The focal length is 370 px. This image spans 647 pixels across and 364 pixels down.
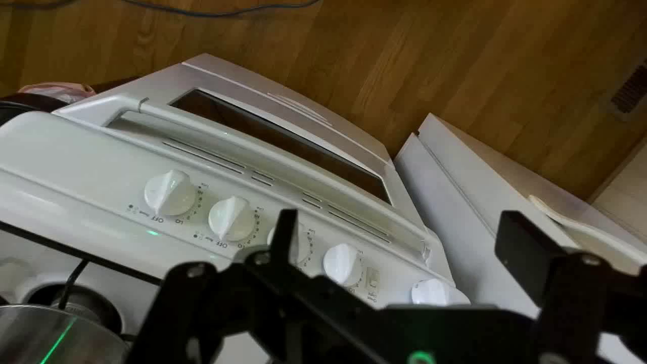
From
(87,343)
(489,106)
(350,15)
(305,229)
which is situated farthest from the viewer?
(489,106)

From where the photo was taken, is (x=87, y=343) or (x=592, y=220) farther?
(x=592, y=220)

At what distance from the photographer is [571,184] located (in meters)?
1.471

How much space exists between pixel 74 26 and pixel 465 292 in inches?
52.42

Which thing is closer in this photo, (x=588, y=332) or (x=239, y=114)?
(x=588, y=332)

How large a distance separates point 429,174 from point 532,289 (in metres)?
0.959

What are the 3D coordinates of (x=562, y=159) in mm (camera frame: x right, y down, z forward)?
(902, -91, 1422)

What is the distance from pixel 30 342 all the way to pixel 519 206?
70.2 cm

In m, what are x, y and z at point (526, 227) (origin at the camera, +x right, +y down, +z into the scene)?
(0.075, 0.017, 0.139)

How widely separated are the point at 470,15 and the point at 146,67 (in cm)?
105.4

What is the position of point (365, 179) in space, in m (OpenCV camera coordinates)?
(0.088, -0.008, 0.831)

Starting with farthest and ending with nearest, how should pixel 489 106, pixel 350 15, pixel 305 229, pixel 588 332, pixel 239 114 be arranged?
pixel 489 106 > pixel 350 15 > pixel 239 114 > pixel 305 229 > pixel 588 332

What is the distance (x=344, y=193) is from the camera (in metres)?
0.565

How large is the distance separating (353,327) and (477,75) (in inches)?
53.26

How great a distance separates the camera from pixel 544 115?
134.1 cm

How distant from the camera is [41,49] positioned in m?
1.176

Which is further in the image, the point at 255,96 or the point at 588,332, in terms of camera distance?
the point at 255,96

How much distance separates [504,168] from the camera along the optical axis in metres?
0.960

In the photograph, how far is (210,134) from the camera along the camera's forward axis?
467 mm

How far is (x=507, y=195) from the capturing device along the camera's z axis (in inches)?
28.21

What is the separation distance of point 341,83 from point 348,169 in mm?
532

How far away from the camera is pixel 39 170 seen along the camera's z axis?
35.5cm

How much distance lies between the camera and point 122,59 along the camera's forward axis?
3.928 feet
